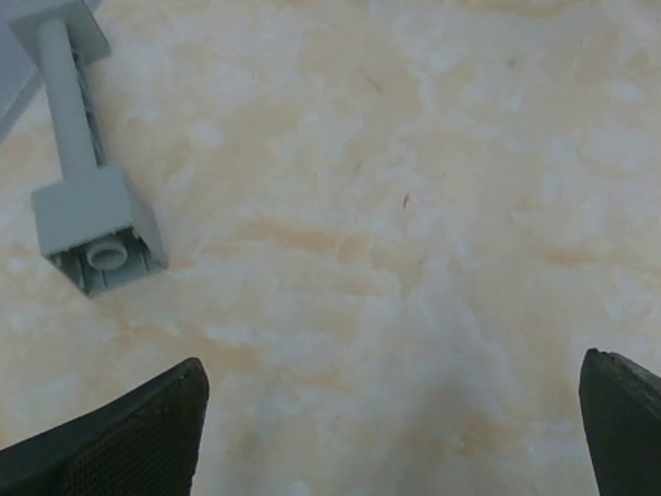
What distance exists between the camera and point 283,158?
269 millimetres

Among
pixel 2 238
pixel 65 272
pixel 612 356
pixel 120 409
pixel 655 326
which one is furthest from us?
pixel 2 238

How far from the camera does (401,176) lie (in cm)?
25.5

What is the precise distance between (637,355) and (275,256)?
13.2 centimetres

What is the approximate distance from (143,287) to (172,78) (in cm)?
10.5

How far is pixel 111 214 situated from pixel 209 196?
0.045 m

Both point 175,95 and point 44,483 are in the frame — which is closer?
point 44,483

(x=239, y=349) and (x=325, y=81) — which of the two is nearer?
(x=239, y=349)

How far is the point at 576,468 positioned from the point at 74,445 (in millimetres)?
150

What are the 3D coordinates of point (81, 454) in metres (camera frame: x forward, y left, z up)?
(0.089, 0.033, -0.028)

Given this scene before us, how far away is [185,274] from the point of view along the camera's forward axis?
248mm

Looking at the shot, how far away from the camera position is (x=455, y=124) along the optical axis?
0.866 feet

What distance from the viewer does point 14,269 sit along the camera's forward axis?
262 millimetres

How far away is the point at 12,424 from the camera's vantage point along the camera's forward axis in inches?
8.99

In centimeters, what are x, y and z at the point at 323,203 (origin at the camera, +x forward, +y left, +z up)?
(25.4, 0.2, 1.7)

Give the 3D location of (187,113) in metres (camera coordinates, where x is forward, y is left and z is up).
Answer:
(0.290, 0.060, 0.057)

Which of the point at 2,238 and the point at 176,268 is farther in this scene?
the point at 2,238

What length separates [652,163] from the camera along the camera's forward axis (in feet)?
0.782

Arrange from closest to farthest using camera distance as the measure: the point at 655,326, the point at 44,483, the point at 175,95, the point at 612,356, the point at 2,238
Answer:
the point at 44,483
the point at 612,356
the point at 655,326
the point at 2,238
the point at 175,95

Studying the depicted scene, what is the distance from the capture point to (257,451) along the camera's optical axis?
0.208 metres

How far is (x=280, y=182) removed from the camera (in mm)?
263

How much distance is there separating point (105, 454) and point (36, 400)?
0.154m

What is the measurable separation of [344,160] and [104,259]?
0.319ft
